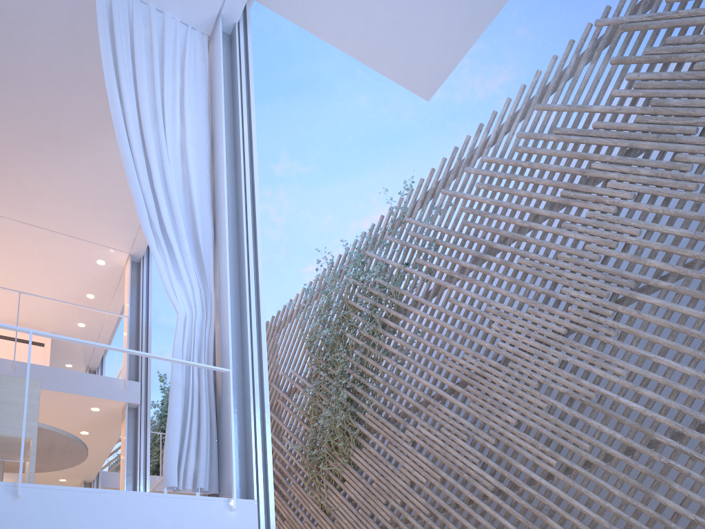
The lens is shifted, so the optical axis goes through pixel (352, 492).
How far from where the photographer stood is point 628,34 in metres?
3.03

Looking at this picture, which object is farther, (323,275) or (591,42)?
(323,275)

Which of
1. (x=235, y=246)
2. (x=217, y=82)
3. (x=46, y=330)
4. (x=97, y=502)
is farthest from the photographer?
(x=46, y=330)

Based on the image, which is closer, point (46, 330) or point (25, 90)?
point (25, 90)

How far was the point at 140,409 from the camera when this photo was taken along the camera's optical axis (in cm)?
385

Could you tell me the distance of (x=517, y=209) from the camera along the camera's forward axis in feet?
11.2

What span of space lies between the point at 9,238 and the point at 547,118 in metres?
3.58

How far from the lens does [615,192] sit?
2.93 metres

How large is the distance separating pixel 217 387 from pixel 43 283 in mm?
3032

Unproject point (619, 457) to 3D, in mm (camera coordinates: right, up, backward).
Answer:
(1308, 173, -2770)

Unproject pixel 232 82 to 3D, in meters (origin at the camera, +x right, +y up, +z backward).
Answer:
(-0.56, 1.92, -2.65)

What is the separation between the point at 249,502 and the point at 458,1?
2810 millimetres

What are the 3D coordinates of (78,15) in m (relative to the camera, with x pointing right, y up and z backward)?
(-1.25, 2.18, -2.59)

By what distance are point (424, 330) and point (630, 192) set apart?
1453 mm

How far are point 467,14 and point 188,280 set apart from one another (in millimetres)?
2146

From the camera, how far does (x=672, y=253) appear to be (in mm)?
2685

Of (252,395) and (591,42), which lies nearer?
(252,395)

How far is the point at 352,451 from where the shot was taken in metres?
4.42

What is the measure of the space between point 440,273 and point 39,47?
253cm

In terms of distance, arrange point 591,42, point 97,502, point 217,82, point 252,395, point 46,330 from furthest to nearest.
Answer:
point 46,330
point 591,42
point 217,82
point 252,395
point 97,502

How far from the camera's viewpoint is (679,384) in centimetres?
260

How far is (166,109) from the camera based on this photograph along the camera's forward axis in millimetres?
2455

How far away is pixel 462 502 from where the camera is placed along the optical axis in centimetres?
352
